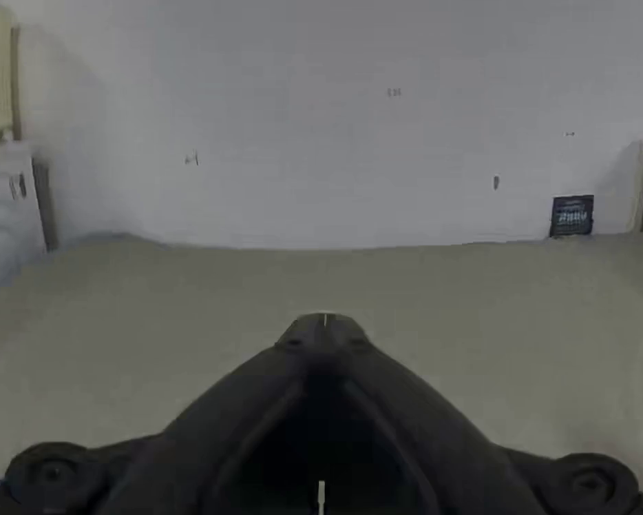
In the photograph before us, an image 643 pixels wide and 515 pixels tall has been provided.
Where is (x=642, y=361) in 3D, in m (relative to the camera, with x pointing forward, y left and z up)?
(0.552, -0.572, -0.233)

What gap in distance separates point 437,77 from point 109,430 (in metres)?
1.153

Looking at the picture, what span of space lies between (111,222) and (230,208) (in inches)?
18.69

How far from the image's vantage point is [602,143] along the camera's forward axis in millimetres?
1065

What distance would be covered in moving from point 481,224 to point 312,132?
616mm

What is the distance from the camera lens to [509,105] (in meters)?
1.043

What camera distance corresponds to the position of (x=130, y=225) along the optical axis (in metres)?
1.289

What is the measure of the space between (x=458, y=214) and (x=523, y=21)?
2.142 feet

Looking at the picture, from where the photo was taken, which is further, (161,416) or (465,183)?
(465,183)

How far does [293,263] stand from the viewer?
1.102 meters

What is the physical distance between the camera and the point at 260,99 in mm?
1090

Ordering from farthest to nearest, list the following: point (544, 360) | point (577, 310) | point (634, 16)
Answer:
point (634, 16) → point (577, 310) → point (544, 360)

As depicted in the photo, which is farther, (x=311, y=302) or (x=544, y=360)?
(x=311, y=302)

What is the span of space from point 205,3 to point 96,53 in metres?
0.436

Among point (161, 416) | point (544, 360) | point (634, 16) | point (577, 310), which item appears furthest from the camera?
point (634, 16)

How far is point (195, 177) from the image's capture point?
1.200 meters

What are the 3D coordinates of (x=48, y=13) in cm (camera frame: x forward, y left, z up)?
(99.9, 102.9, 81.3)

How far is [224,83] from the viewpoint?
3.532 ft

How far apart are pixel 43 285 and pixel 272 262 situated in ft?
2.116

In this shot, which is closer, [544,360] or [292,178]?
[544,360]

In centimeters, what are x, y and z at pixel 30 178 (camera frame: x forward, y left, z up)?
(109.4, 100.6, 20.5)

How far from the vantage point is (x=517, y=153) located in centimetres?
110.2

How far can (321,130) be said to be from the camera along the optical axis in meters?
1.115
